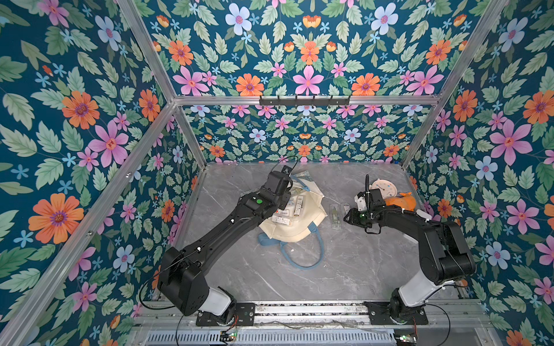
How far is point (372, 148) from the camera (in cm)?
118.5
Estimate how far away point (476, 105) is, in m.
0.78
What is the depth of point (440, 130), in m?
0.97
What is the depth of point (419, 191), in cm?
114.8
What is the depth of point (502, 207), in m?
0.70
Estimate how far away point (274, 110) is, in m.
1.01
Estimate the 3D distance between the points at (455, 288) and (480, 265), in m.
0.13
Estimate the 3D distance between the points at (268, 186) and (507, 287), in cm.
83.3
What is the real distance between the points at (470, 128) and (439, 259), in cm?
61.9
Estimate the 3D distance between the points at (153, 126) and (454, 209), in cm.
128.5
